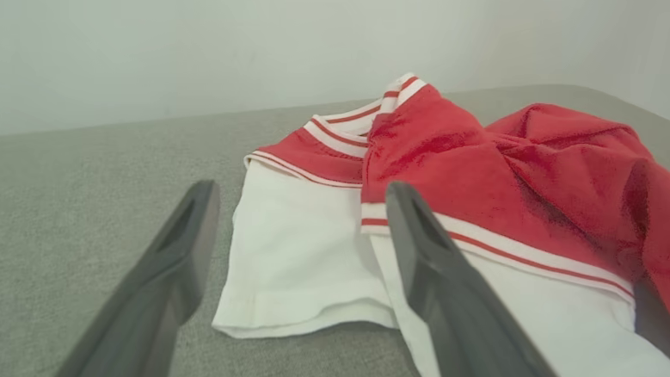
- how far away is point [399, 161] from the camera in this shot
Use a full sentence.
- From the viewpoint of this photo, point [399, 161] is 10 inches away.
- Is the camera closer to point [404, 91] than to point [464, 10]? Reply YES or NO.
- YES
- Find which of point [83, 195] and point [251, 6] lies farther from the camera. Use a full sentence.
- Of point [83, 195] and point [251, 6], the one farther from the camera is point [251, 6].
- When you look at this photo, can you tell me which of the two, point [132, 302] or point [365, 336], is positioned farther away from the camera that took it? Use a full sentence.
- Between point [365, 336] and point [132, 302], the one that lies farther from the camera is point [365, 336].
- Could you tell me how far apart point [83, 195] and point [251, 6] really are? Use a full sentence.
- Point [251, 6] lies at a distance from point [83, 195] of about 14 inches.
